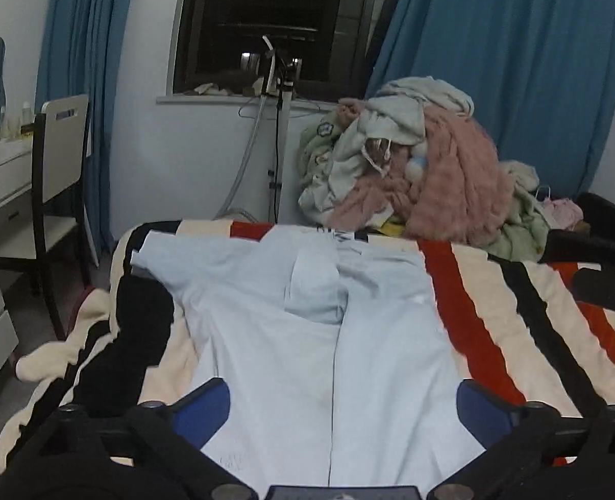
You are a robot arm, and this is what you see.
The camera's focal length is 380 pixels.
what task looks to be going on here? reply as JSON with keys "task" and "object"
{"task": "handling a garment laid flat, probably to fold it", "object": "pale blue shirt"}
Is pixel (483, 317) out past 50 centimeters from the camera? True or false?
True.
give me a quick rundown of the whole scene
It's a bedroom with a pale blue shirt laid out on a striped bed cover, with parts of the gripper along the bottom edge. Behind the bed there's a big heap of pink and pale green fabric, a dark window and blue curtains. A chair stands by a white desk on the left.
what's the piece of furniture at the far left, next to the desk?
It's a chair with a light back and seat and a dark frame.
